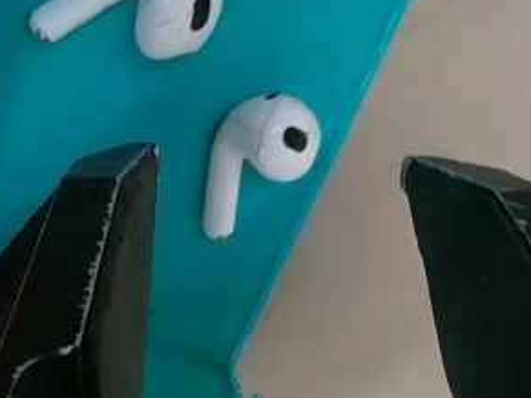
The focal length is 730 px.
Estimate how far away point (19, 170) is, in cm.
12.9
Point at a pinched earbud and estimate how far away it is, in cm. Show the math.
Position in the image: (269, 134)
Edges: (207, 192), (309, 108)
Apparent size = √((309 - 207)² + (192 - 108)²) = 132 px
Real size ≈ 2.5 cm
Depth = focal length · real size / apparent size = 730 · 2.5 / 132 = 13.8 cm
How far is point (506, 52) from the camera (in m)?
0.14
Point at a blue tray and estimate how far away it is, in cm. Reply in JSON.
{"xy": [13, 106], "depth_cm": 12.5}
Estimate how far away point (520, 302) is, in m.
0.07
